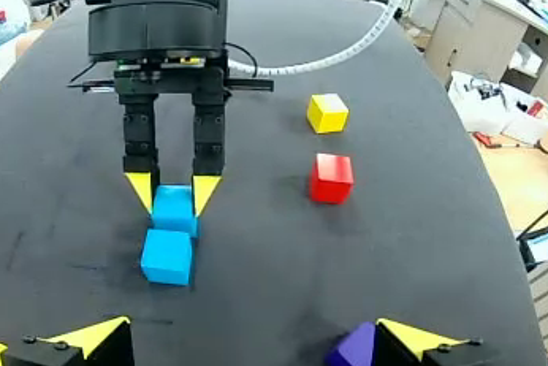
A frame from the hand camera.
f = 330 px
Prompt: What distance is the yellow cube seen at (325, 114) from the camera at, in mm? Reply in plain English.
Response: The depth of the yellow cube seen at (325, 114) is 320 mm.

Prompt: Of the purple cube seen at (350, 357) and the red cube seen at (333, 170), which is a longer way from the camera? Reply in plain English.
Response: Of the purple cube seen at (350, 357) and the red cube seen at (333, 170), the more remote from the camera is the red cube.

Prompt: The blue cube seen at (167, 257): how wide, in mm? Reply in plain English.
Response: The true width of the blue cube seen at (167, 257) is 34 mm.

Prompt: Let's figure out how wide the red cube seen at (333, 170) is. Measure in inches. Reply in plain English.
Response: For the red cube seen at (333, 170), the width is 1.4 in.

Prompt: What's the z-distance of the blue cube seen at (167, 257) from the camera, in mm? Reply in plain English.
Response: Relative to the camera, the blue cube seen at (167, 257) sits at a depth of 219 mm.

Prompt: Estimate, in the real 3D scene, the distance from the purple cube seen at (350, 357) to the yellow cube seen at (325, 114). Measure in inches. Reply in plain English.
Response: A string stretched from the purple cube seen at (350, 357) to the yellow cube seen at (325, 114) would measure 9.0 in.

